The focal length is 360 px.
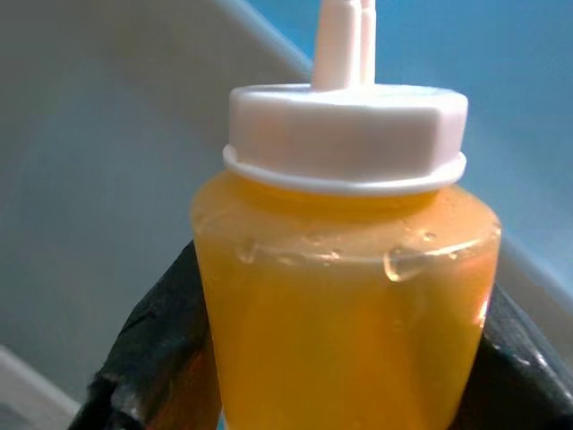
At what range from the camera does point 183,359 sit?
57mm

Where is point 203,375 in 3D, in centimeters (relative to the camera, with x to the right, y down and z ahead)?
(-1.5, 2.9, 6.3)

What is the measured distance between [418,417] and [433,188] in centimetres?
3.9

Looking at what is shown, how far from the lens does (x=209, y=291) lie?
0.198 ft

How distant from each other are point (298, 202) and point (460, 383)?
4.1 centimetres

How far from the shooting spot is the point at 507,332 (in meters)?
0.059

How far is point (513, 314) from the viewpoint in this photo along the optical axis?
6.2 cm

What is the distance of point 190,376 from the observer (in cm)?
5.9

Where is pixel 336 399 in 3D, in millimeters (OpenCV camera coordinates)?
(8, 30, 57)

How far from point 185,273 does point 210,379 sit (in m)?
0.020

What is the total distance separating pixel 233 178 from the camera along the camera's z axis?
0.208 feet

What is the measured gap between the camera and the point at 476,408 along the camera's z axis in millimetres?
60

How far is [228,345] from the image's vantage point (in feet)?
0.200

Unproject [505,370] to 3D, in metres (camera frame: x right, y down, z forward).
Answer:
(0.035, 0.025, 0.056)

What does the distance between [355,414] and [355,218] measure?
32mm

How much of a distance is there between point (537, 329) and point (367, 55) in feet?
0.186

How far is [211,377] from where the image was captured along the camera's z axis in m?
0.067
